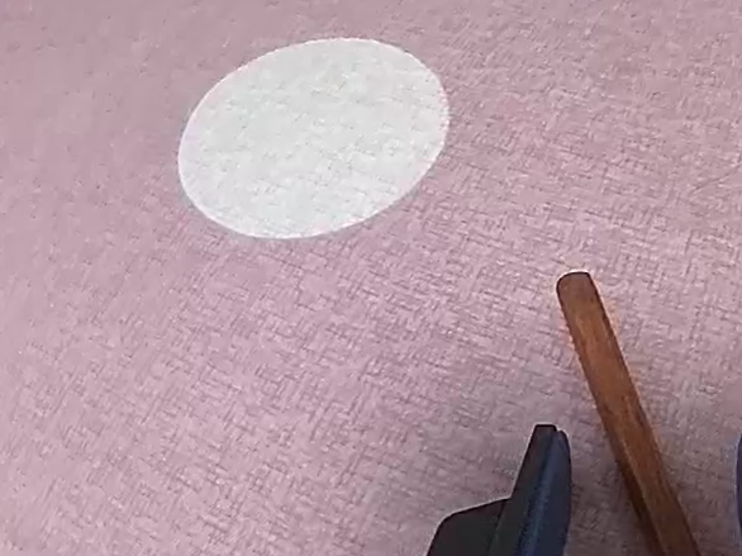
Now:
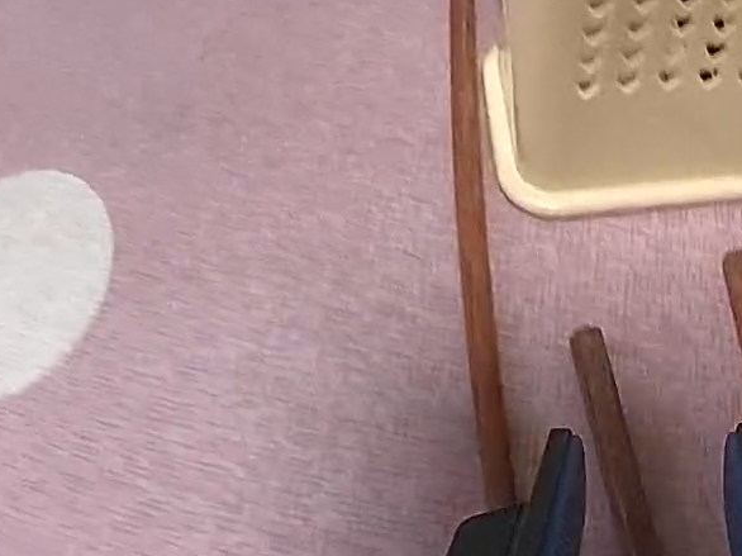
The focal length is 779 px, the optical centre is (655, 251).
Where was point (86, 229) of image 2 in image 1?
[415, 96]
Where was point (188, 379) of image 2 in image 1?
[538, 246]
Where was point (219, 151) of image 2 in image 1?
[567, 51]
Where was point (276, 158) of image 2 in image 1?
[629, 67]
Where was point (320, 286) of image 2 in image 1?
[685, 184]
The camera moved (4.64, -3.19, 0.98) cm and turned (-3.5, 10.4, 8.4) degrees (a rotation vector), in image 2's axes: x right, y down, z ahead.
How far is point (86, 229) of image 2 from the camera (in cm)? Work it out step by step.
Match in image 1: (415, 96)
Lens distortion: too large to triangulate
Depth ≈ 15.7 cm
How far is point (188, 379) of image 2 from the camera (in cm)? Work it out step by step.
Match in image 1: (538, 246)
Lens distortion: too large to triangulate
Depth ≈ 14.2 cm
